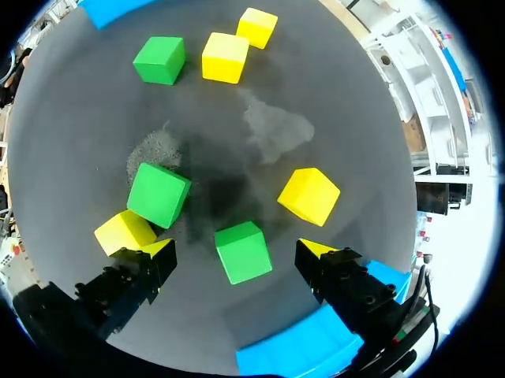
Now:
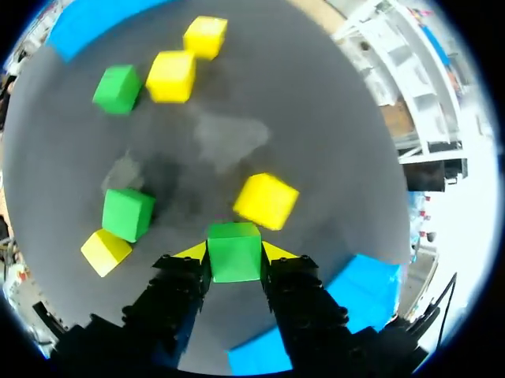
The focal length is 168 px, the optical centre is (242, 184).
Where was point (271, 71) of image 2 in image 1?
[316, 71]
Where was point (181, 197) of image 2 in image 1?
[221, 183]
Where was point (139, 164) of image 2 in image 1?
[176, 142]
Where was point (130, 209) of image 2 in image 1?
[165, 189]
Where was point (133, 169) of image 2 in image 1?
[170, 146]
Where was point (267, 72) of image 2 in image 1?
[313, 72]
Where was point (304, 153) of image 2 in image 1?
[342, 155]
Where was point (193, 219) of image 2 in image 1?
[231, 208]
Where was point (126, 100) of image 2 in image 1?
[170, 71]
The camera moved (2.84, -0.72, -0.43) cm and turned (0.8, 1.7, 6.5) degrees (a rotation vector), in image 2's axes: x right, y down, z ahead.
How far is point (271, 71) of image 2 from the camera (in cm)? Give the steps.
Same point in image 1: (316, 71)
Lens distortion: too large to triangulate
Estimated depth ≈ 13.3 cm
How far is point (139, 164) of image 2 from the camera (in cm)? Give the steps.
Same point in image 1: (176, 142)
Lens distortion: too large to triangulate
Estimated depth ≈ 11.6 cm
